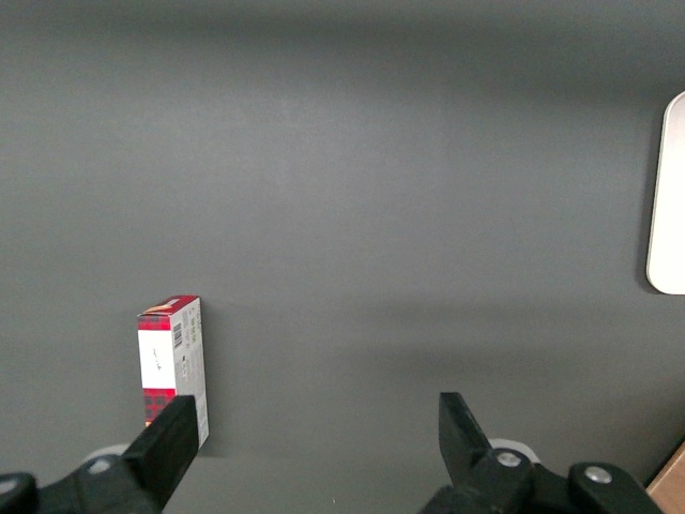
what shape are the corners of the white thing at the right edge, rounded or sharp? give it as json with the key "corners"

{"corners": "rounded"}

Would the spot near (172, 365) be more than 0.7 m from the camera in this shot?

No.

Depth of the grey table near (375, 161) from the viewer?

Roughly 0.536 m.

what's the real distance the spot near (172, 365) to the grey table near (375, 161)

Roughly 0.351 m.

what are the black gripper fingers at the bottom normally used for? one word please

grasping

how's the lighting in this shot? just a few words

dim and soft, fairly even

